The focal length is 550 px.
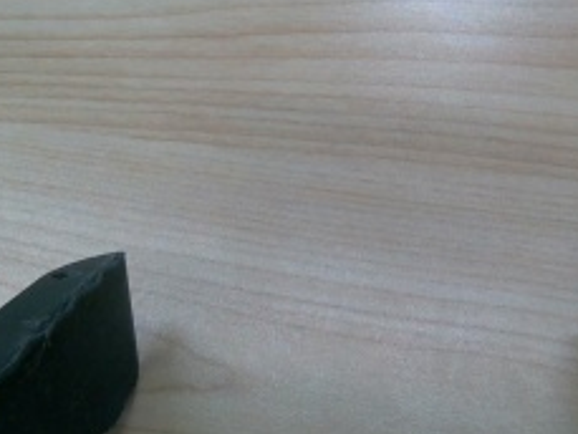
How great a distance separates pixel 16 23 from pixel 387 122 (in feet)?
0.322

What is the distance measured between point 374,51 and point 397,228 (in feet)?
0.160

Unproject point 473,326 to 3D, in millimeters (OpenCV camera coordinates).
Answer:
(34, 20, 96)

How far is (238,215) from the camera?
0.113 m

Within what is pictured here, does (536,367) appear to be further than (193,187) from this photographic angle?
No

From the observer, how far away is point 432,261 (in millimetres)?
104

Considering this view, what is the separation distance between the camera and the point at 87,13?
0.484ft

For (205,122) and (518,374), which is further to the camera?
(205,122)

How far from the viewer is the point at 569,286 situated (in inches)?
3.88

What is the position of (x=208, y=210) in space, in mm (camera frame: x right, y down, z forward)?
(-16, -1, 114)

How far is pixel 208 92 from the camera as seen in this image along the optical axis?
131 mm

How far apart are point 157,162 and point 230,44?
3.7 cm

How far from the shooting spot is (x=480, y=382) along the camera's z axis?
0.091m

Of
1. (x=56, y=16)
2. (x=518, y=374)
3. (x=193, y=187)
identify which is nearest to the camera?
(x=518, y=374)

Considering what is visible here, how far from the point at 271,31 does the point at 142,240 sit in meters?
0.062

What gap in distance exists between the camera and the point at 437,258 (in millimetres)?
104

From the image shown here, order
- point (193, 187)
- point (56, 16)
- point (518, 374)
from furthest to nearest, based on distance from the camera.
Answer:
point (56, 16) → point (193, 187) → point (518, 374)

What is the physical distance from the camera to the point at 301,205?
4.44 inches

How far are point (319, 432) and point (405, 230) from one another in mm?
42

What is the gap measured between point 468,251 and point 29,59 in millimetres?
113

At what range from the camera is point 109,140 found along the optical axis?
0.413 feet

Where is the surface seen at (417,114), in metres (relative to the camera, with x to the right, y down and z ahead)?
(0.029, -0.023, 0.122)
